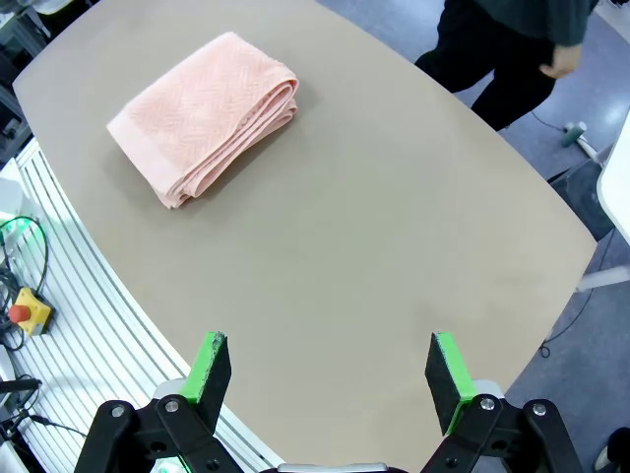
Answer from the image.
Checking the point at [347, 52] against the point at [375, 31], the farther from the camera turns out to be the point at [375, 31].
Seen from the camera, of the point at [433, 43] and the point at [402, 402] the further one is the point at [433, 43].
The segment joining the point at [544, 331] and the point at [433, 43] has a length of 171.0 cm.
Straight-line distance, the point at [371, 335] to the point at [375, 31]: 175.6 cm.
